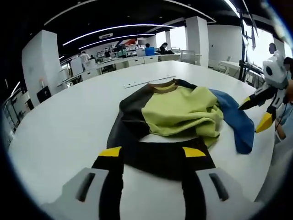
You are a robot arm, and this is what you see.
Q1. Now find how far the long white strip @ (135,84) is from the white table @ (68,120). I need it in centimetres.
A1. 34 centimeters.

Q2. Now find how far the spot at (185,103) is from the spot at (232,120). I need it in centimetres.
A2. 15 centimeters.

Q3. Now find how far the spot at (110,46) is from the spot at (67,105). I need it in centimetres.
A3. 703 centimeters.

